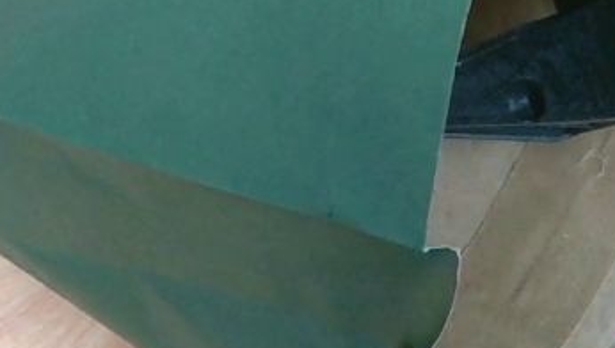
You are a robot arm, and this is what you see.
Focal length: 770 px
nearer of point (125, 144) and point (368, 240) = Point (368, 240).
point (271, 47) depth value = 12.7 centimetres.
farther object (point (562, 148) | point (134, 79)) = Point (562, 148).
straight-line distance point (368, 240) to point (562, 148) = 10.6 centimetres.
